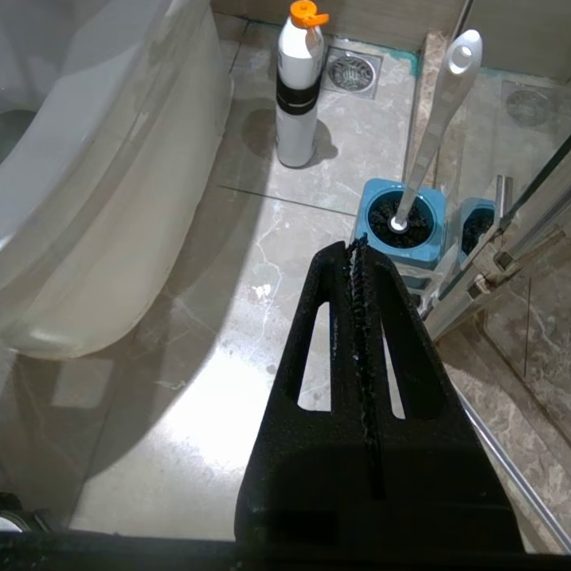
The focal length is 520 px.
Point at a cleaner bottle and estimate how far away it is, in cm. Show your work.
Location: (297, 85)
Endpoints: (275, 82), (320, 85)
Size in pixels = √((320 − 275)² + (85 − 82)²) = 45 px
Physical size ≈ 5.6 cm
Distance from the camera = focal length × physical size / size in pixels = 520 × 5.6 / 45 = 64.7 cm
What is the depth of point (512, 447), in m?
0.590
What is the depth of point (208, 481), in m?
0.611
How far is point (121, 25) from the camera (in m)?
0.386
